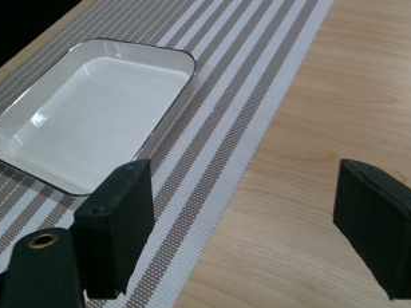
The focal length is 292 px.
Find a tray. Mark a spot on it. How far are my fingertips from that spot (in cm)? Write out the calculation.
Where the fingertips would meet: pixel (243, 182), depth ≈ 11.2 cm
Tray: pixel (90, 106), depth ≈ 26.1 cm
Forward = object depth - fingertip depth = 26.1 - 11.2 = 14.9 cm
Right of the fingertips ≈ -12.6 cm
Down from the fingertips ≈ -5.8 cm
Distance = √(forward² + right² + down²) = √(14.9² + (-12.6)² + (-5.8)²) = 20.4 cm
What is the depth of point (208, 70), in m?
0.255
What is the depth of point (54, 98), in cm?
27.7
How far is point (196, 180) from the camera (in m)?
0.196
